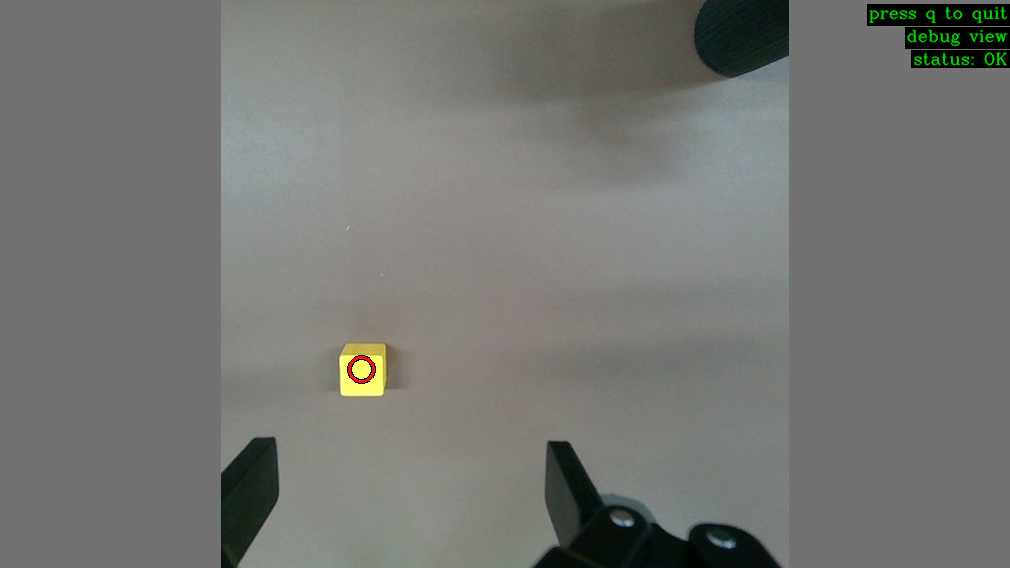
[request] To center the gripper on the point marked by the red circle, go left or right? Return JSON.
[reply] {"answer": "left"}
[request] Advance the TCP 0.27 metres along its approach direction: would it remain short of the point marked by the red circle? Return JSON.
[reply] {"answer": true}
